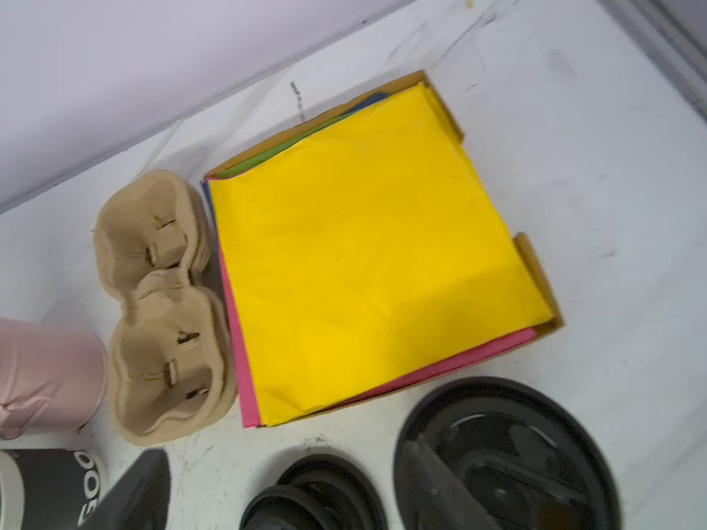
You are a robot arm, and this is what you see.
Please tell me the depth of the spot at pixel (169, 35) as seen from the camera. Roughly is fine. About 0.35 m.
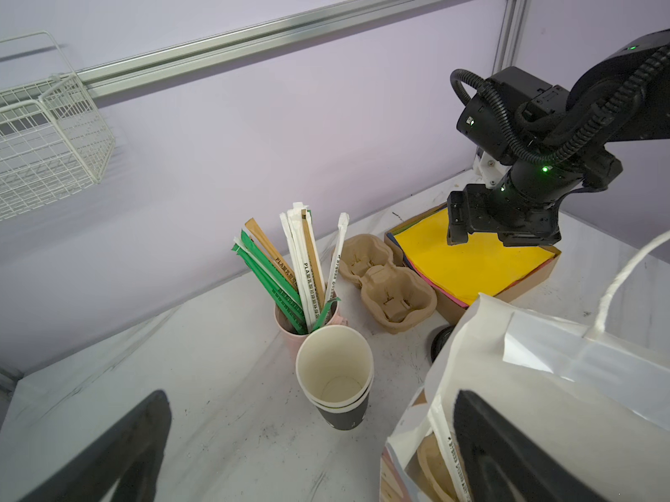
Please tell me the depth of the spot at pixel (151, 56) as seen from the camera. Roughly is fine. About 0.36 m.
